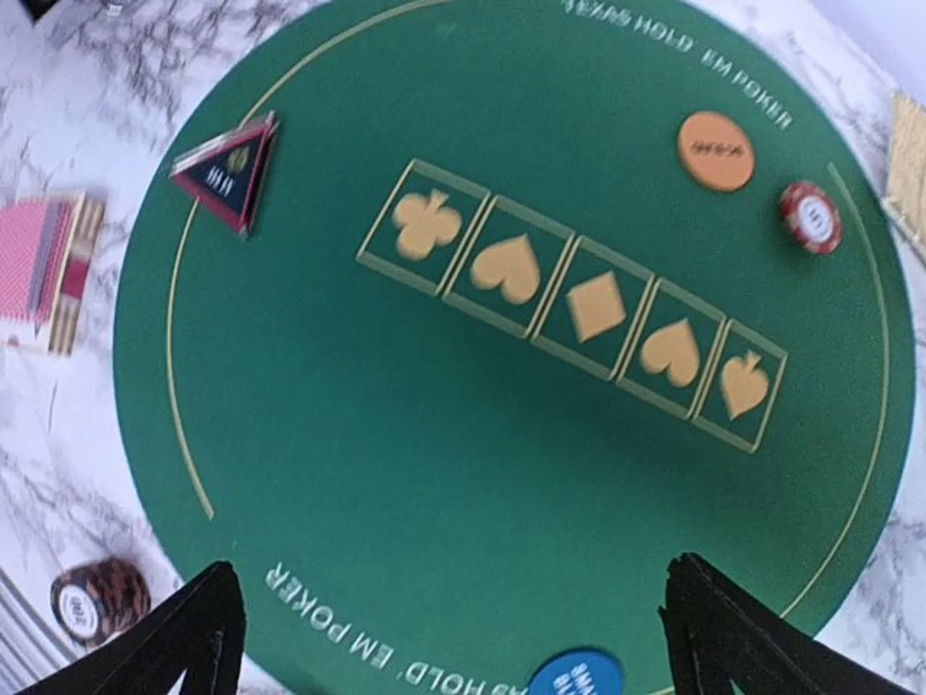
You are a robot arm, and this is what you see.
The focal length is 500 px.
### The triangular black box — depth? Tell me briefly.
Maybe 231 mm.

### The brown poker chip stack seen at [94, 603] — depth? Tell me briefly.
Maybe 170 mm.

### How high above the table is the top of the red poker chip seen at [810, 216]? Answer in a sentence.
Its top is 19 mm up.

